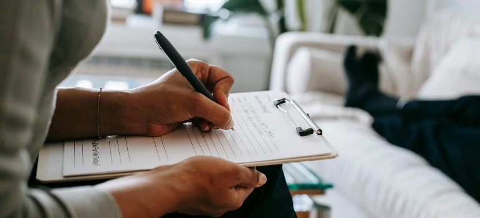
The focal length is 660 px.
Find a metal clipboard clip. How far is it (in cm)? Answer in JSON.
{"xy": [303, 114], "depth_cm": 73.7}
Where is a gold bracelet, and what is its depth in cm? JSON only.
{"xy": [98, 115], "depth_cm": 68.2}
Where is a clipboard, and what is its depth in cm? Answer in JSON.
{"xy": [58, 148], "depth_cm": 65.5}
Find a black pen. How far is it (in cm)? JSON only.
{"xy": [181, 64], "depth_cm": 66.8}
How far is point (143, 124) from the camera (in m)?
0.68
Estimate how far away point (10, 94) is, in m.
0.48
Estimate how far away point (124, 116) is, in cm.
68.1
